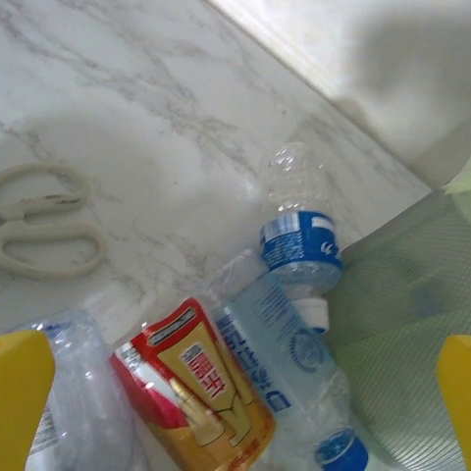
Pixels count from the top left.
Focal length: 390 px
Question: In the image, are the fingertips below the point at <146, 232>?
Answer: Yes.

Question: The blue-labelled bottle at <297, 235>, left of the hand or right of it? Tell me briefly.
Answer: Right.

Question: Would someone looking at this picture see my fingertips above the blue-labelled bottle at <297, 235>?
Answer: No.

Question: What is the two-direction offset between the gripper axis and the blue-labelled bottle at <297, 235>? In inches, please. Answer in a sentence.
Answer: You'd move 1.5 inches right and 2.8 inches down.

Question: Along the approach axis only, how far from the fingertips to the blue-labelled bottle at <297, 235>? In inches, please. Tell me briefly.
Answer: 7.3 inches in the pointing direction.

